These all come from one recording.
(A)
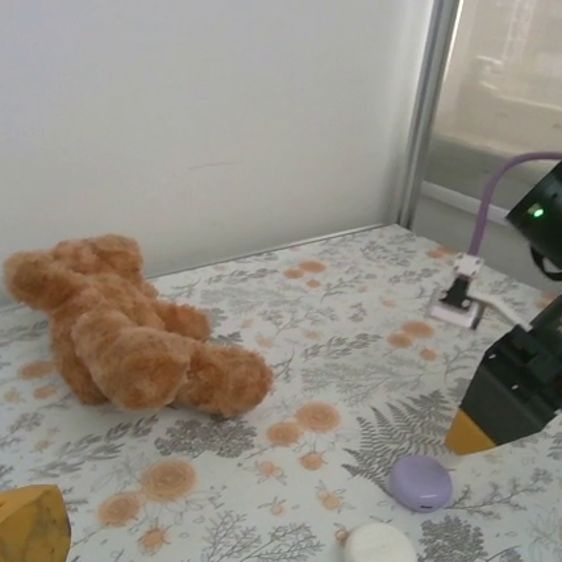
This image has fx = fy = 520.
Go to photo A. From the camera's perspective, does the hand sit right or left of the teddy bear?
right
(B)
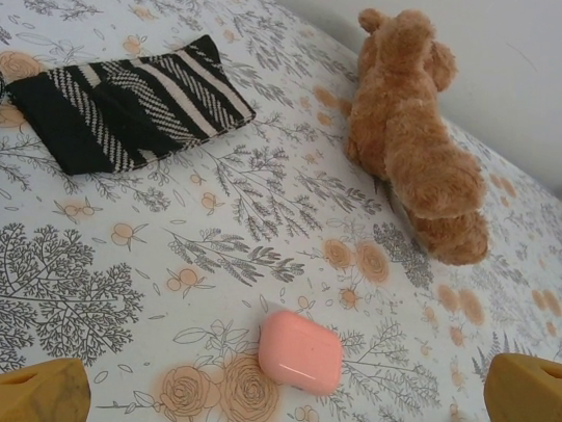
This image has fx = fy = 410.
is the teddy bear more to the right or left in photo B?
right
